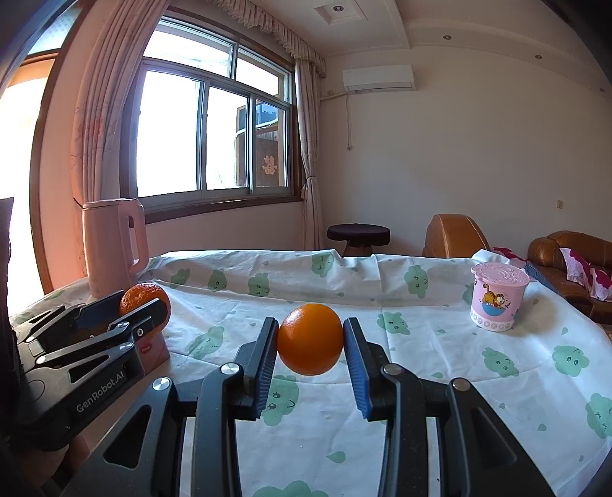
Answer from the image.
**Which one is more distant from the lens: the point at [162, 170] or the pink lidded cup at [497, 300]?**
point at [162, 170]

**What depth would a depth sensor at the camera report for the point at [410, 215] in m? Number only.**
2.24

**Depth-wise, how much farther is the point at [351, 72] than the point at [218, 313] in m? Number only.**
1.57

**Give an estimate of the distance between the point at [351, 72] and the pink lidded cup at [497, 300]. Answer in m. Number only.**
2.74

